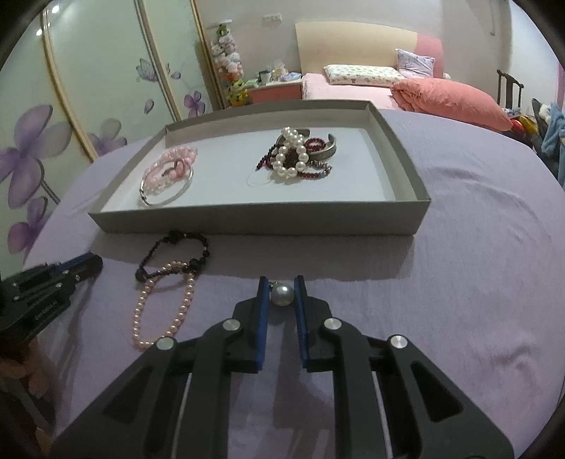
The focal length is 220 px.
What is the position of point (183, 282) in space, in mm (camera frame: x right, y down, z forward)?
(-71, 38, 142)

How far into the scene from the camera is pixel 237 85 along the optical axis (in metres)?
1.641

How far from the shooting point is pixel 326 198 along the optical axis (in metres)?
0.174

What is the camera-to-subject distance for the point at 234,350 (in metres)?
0.067

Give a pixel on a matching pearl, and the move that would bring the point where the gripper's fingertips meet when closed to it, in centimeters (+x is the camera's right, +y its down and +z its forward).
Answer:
(282, 293), offset (-0.1, -0.2, -1.4)

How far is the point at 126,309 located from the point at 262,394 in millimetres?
123

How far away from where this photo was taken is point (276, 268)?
0.141 metres

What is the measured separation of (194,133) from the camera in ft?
0.980

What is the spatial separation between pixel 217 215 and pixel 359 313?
0.362 feet

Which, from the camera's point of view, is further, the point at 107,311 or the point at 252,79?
the point at 252,79

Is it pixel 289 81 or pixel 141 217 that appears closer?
pixel 141 217

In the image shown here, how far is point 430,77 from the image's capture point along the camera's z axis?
125.8 cm

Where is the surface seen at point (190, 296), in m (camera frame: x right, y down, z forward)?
(-0.062, 0.045, 0.134)

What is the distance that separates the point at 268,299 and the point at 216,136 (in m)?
0.270

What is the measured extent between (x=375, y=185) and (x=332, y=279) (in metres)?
0.098

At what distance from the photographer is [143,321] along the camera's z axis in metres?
0.124

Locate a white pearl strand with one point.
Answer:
(291,153)

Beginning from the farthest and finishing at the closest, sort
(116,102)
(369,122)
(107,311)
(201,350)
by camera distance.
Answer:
1. (116,102)
2. (369,122)
3. (107,311)
4. (201,350)

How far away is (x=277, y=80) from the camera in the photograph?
1566 mm

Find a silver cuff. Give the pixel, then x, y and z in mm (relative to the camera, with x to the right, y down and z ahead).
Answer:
[326,150], at (45, -80, 204)
